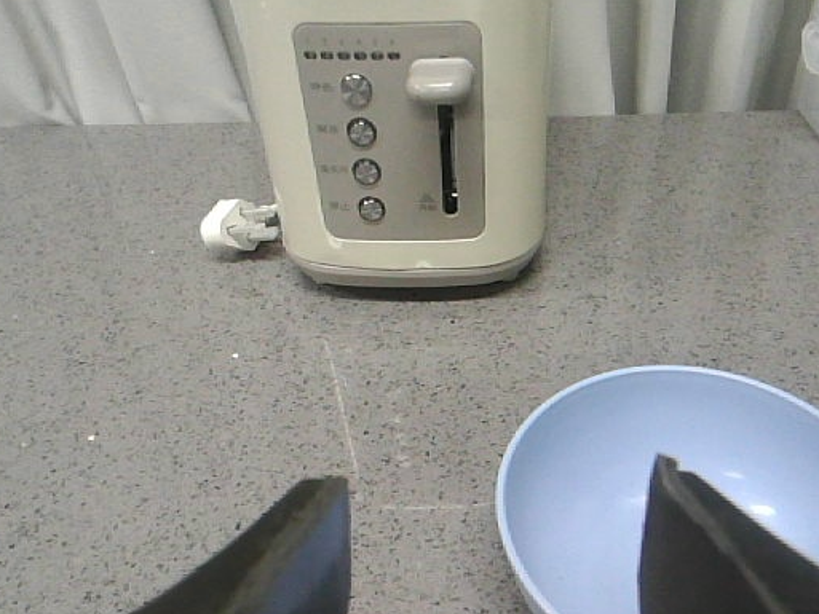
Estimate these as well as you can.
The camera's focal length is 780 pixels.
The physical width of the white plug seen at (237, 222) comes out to 3.7 centimetres.
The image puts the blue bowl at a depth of 30.7 centimetres.
